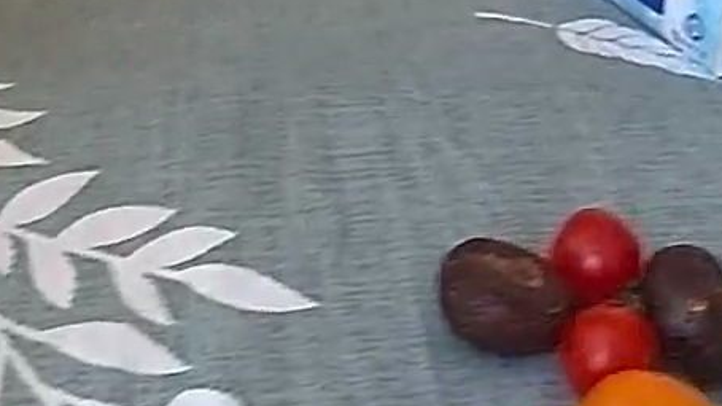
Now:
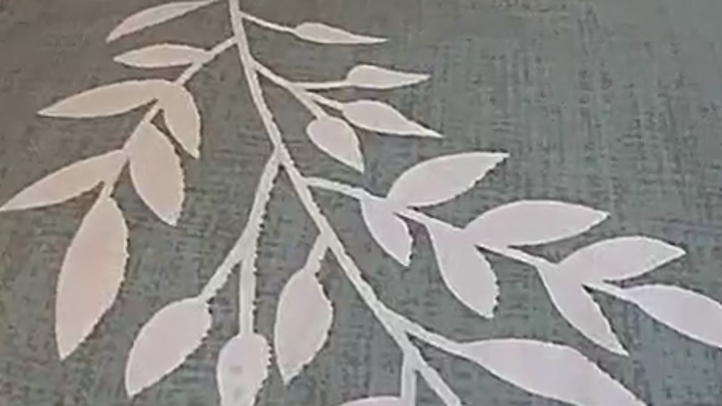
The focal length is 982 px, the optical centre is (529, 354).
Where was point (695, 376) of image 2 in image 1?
[228, 335]
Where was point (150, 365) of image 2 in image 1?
out of view
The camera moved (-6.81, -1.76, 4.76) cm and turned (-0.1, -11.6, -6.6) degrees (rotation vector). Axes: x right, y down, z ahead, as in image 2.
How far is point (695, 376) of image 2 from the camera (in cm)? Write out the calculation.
Same point in image 1: (228, 335)
Lens distortion: too large to triangulate
Depth by eye ≈ 23.1 cm
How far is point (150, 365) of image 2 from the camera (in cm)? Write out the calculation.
Same point in image 1: out of view, so can't triangulate
Depth by eye ≈ 21.7 cm
